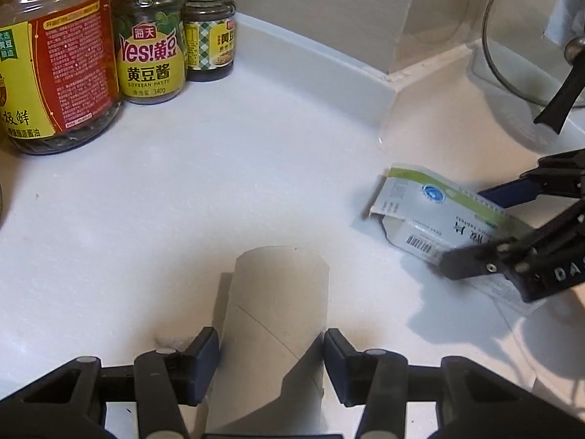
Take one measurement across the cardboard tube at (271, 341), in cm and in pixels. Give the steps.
True size ≈ 4.0 cm
Opposite edges: (221, 337), (321, 345)
Size in the image = √((321 − 221)² + (345 − 337)²) = 100 px
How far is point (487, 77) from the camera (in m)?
0.490
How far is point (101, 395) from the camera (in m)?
0.085
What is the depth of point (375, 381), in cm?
8.7
